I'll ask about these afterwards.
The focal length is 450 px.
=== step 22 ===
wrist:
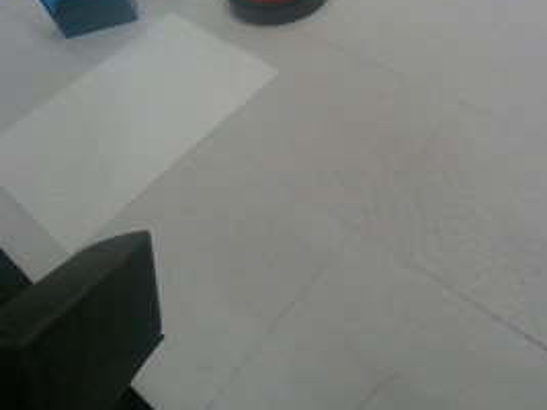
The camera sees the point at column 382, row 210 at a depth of twenty centimetres.
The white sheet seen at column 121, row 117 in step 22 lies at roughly twenty-seven centimetres from the camera.
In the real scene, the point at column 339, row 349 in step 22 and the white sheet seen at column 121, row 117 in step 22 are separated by eighteen centimetres, point to point.
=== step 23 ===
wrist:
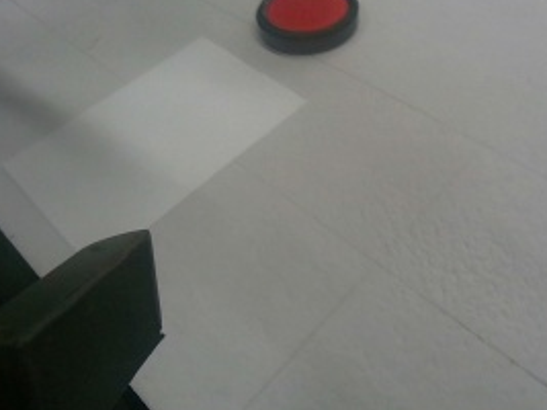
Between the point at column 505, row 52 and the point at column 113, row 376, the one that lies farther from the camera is the point at column 505, row 52.
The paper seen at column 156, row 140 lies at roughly twenty-seven centimetres from the camera.
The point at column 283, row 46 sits thirty centimetres from the camera.
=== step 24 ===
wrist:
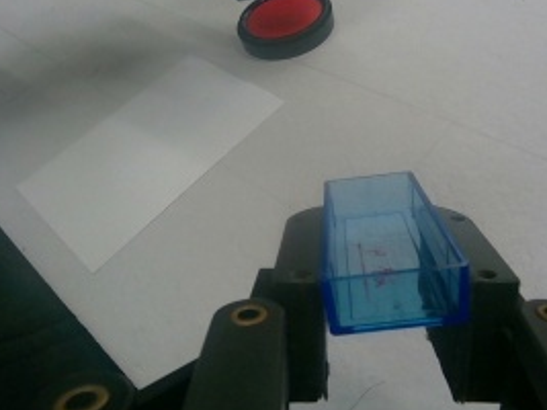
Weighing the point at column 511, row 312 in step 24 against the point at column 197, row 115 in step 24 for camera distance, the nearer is the point at column 511, row 312 in step 24.
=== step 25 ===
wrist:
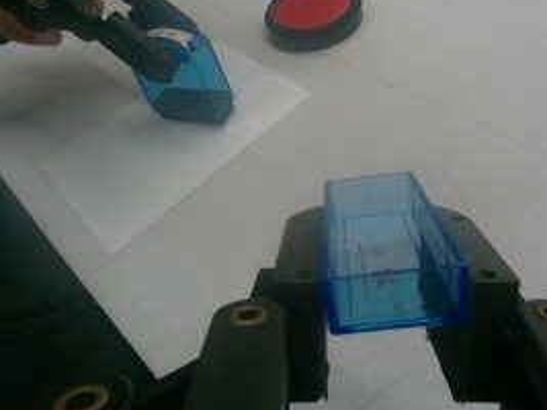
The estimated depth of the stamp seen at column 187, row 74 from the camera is twenty-six centimetres.
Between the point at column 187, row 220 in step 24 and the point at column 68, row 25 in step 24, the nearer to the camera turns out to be the point at column 187, row 220 in step 24.
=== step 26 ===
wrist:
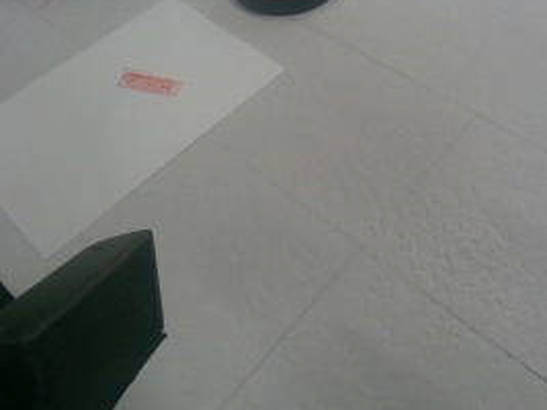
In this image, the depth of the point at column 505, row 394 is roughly fourteen centimetres.
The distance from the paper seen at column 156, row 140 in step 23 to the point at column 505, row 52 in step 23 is twenty-two centimetres.
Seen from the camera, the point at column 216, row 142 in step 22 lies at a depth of twenty-four centimetres.
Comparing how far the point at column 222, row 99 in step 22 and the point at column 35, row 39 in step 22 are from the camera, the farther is the point at column 35, row 39 in step 22.
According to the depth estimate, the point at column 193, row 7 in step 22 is thirty-one centimetres from the camera.
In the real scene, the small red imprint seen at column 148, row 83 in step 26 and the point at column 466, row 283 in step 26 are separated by nineteen centimetres, point to point.
